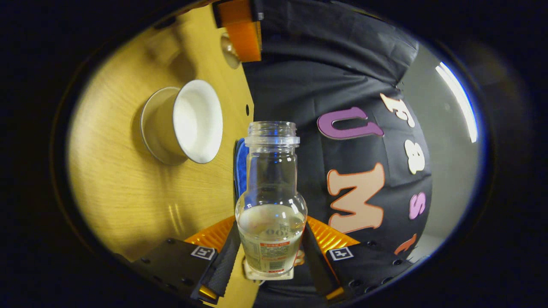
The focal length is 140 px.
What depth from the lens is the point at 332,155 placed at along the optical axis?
0.592 meters

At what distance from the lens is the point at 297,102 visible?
70.7 cm

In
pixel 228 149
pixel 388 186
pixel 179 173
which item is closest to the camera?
pixel 179 173

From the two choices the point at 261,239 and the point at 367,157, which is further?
the point at 367,157

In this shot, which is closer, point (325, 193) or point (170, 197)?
point (170, 197)

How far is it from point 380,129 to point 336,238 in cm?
81.0

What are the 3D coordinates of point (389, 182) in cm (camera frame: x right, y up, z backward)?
(59.4, -14.6, -50.5)

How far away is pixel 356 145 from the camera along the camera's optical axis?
0.592 meters

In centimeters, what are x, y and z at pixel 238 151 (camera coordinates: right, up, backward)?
(-10.4, 2.2, -40.0)

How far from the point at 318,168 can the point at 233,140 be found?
1.258 ft

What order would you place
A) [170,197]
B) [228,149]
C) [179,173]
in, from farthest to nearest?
[228,149]
[179,173]
[170,197]

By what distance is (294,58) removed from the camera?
674mm

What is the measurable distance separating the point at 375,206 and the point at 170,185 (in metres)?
0.736

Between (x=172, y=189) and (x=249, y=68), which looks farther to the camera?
(x=249, y=68)

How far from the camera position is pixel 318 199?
1.748 ft

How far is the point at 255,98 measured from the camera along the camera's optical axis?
0.735 metres

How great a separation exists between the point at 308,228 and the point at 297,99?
0.761 metres

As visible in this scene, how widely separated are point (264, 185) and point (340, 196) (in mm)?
545

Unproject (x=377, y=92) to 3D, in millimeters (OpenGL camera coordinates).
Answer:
(784, 562, -699)

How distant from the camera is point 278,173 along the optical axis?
0.306ft

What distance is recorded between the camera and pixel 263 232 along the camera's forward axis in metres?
0.084

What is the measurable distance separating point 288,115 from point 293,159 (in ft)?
2.123

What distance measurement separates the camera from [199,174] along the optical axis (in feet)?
0.725
